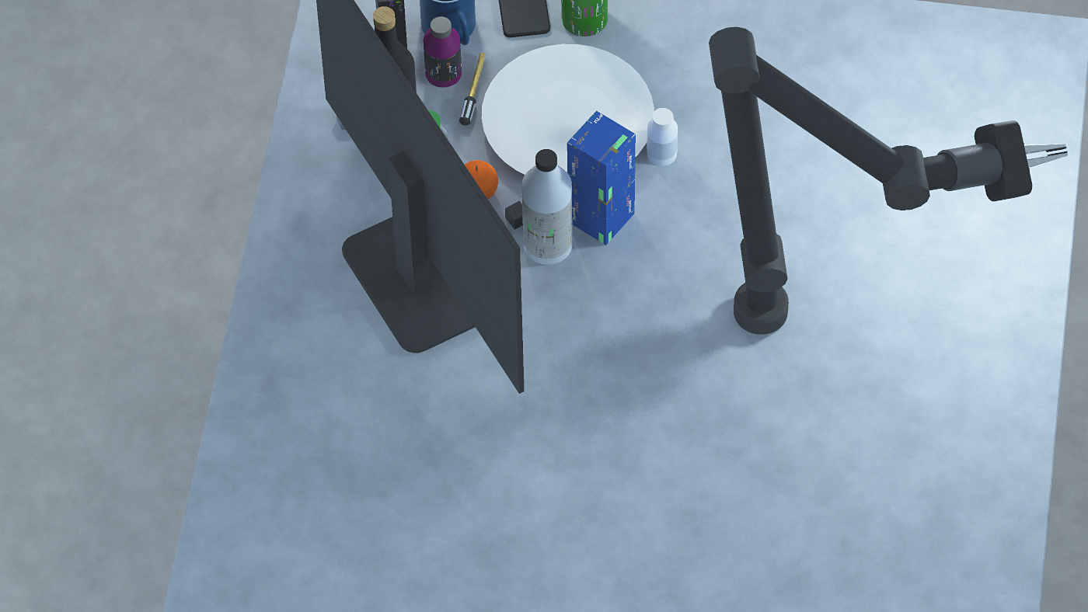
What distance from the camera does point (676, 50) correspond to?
583.5cm

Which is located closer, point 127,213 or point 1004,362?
point 1004,362

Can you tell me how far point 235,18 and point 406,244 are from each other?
1474mm

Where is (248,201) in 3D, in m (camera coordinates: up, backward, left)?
(0.176, -6.668, 0.497)

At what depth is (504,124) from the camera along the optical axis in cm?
575.1

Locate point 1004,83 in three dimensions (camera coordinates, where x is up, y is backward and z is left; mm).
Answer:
(325, -5795, -673)

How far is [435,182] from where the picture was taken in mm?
5327

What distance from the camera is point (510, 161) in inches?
224.58

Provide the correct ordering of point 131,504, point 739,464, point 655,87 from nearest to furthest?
point 739,464
point 655,87
point 131,504

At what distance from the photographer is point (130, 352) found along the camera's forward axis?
6.51 metres

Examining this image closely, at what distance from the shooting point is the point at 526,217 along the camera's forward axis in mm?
5559

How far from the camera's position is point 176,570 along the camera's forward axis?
17.604 feet

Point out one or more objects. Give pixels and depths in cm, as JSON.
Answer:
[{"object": "bottle", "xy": [442, 53], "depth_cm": 573.5}, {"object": "monitor", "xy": [436, 206], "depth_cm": 537.8}]

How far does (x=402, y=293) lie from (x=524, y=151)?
0.981 feet

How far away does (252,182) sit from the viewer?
668.9cm

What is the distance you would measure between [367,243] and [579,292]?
12.27 inches

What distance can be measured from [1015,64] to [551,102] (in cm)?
68.3

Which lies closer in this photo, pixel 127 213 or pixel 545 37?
pixel 545 37
